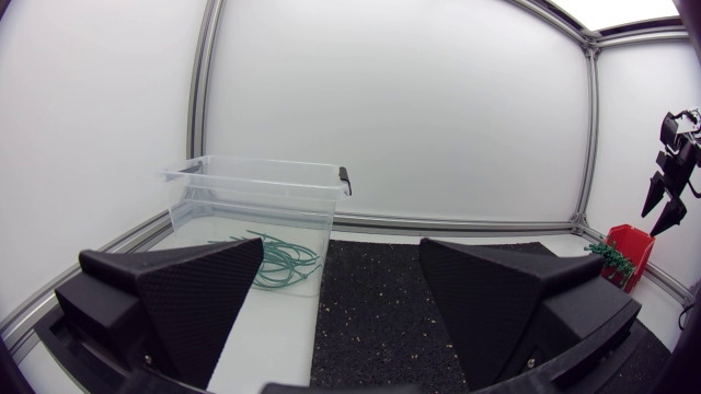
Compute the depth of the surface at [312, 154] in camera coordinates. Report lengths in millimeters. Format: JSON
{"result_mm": 618}
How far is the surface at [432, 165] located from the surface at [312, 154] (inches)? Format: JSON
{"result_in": 12.3}
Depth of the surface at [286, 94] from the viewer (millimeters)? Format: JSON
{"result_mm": 588}
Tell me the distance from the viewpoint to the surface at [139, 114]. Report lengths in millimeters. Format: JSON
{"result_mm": 361}
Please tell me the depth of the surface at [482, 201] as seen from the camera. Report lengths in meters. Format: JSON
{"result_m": 0.643}
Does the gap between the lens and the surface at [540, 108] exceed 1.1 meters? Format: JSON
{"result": false}
